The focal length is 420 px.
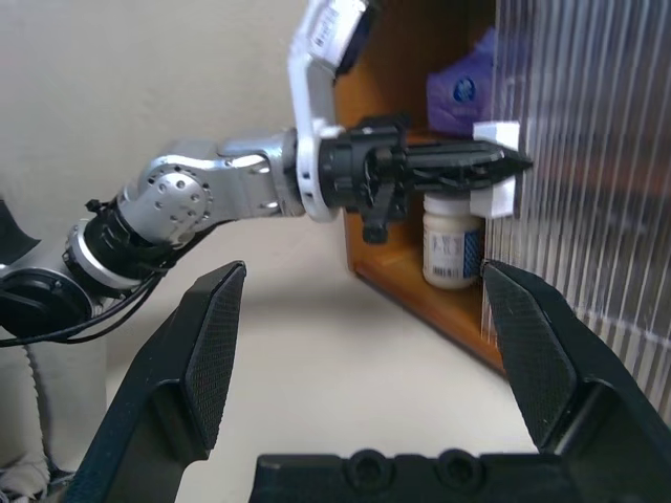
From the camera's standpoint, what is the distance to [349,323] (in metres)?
0.391

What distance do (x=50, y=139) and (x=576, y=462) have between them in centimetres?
97.1

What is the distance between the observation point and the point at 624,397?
0.209ft

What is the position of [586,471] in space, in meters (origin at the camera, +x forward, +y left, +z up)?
(0.070, -0.044, -0.038)

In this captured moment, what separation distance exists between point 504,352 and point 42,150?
37.48 inches

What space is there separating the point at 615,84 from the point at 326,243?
1.301 feet

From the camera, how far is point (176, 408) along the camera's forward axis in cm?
7.0

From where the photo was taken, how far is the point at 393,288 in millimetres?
405

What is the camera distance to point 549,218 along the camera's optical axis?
0.239 meters

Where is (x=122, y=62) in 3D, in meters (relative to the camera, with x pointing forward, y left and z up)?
(0.809, 0.409, 0.373)

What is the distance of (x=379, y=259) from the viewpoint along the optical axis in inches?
17.73

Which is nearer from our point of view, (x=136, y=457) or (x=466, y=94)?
(x=136, y=457)

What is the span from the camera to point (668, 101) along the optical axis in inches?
6.96

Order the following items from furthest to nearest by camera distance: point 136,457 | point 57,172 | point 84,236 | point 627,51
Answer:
1. point 57,172
2. point 84,236
3. point 627,51
4. point 136,457

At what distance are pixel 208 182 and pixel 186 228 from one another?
4.0cm

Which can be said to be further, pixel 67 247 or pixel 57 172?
pixel 57 172

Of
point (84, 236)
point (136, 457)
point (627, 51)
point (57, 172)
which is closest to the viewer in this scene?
point (136, 457)

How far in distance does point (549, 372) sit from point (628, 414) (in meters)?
0.014

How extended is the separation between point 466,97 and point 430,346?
206 millimetres

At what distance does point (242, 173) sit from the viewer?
0.253 metres

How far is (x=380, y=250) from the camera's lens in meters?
0.452

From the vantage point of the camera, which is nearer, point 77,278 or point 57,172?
point 77,278

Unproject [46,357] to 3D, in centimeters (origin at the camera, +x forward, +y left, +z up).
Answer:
(86.9, 60.1, -22.9)
